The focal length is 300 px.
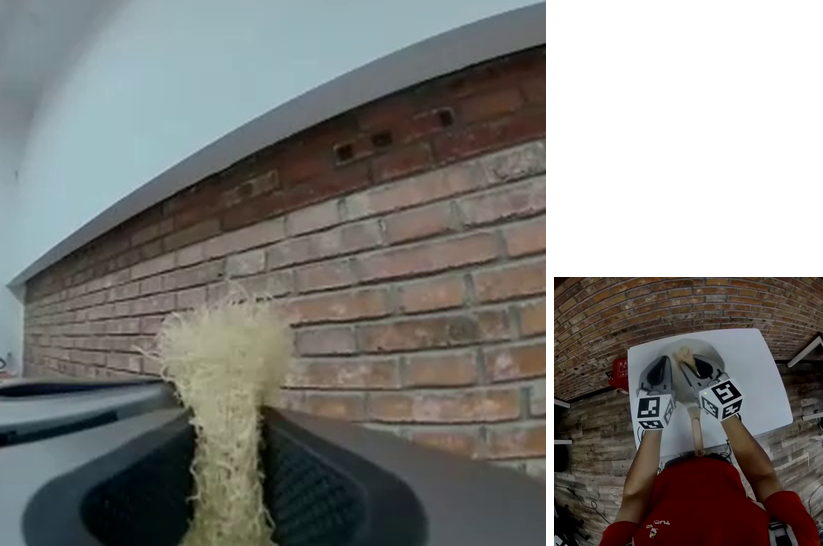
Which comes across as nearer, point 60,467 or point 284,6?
point 60,467

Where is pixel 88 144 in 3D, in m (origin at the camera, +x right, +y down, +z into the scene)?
(-0.732, -0.523, 1.006)

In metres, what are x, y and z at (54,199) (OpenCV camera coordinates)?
(-1.015, -0.345, 1.160)

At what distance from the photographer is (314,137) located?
617 millimetres

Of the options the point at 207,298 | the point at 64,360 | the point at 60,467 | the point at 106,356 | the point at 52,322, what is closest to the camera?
the point at 60,467

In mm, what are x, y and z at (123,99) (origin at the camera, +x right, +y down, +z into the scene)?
(-507, -609, 875)

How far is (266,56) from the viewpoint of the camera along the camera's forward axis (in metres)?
0.532

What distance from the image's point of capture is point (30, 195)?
1.502m

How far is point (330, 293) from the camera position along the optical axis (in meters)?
0.562

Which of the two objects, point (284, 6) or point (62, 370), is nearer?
point (284, 6)

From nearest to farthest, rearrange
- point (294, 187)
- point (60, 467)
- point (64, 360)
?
point (60, 467) → point (294, 187) → point (64, 360)

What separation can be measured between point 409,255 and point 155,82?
2.762 feet

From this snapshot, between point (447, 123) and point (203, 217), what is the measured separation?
595 mm

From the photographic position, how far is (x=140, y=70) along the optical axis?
846 millimetres

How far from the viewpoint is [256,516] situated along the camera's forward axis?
0.090m

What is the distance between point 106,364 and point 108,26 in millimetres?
1745

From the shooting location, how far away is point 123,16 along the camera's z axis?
1083 millimetres

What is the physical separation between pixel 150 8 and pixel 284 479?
59.45 inches

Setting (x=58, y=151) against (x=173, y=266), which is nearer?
(x=173, y=266)

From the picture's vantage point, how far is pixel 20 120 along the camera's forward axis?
1961 millimetres

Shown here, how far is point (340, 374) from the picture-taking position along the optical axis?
52.9cm

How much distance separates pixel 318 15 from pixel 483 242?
1.662 feet

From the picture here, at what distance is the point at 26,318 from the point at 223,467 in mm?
2386
